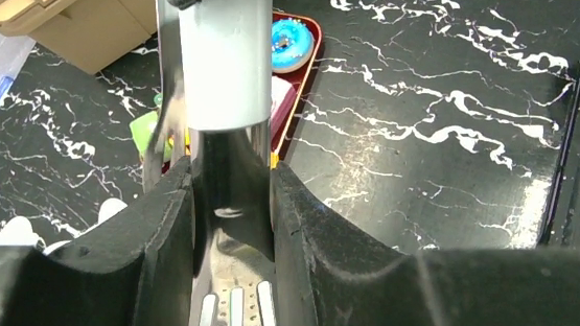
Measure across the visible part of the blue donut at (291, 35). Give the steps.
Actual size: about 6.4 cm
Opposite edges: (292, 19), (292, 71)
Apparent size = 71 - 19 = 52 px
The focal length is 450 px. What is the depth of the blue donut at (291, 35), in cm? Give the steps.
Depth = focal length * actual size / apparent size = 450 * 6.4 / 52 = 55.4 cm
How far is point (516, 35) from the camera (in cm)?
48.7
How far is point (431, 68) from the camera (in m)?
0.502
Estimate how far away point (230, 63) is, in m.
0.111
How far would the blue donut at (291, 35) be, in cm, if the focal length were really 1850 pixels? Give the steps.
Depth = focal length * actual size / apparent size = 1850 * 6.4 / 52 = 227.7 cm
